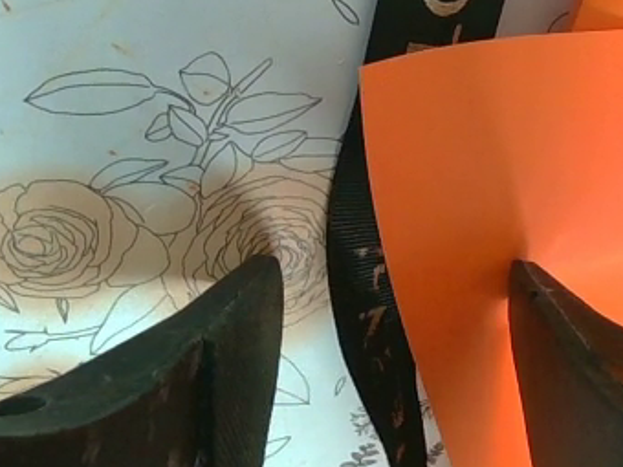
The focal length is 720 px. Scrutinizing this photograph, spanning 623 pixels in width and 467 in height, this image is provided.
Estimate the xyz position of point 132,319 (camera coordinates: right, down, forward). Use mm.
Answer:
(-36, 17, 153)

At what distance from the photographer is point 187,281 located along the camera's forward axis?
0.151m

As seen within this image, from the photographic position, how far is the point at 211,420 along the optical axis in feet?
0.338

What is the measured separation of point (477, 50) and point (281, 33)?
3.5 centimetres

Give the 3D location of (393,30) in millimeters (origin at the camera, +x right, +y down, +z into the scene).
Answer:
(15, -38, 132)

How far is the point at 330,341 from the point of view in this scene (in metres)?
0.171

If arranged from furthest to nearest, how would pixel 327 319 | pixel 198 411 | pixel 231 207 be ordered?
pixel 327 319 > pixel 231 207 > pixel 198 411

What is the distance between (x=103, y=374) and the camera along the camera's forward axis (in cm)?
9.0

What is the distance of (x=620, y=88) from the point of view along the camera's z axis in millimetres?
131

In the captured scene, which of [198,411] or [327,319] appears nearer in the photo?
[198,411]

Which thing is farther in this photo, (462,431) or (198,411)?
(462,431)

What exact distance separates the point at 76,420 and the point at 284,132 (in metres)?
0.079

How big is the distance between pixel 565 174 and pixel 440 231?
28mm

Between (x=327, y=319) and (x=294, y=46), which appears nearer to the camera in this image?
(x=294, y=46)

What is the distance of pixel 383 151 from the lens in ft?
0.429

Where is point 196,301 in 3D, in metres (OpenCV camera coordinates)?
(-0.018, 0.011, 0.119)

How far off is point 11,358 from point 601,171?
12.3 cm

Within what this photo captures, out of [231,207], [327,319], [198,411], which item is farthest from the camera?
[327,319]

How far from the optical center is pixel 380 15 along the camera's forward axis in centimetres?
13.0

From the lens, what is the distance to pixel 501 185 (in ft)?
0.452

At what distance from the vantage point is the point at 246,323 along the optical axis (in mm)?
124

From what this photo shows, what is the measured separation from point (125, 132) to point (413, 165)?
0.052 metres
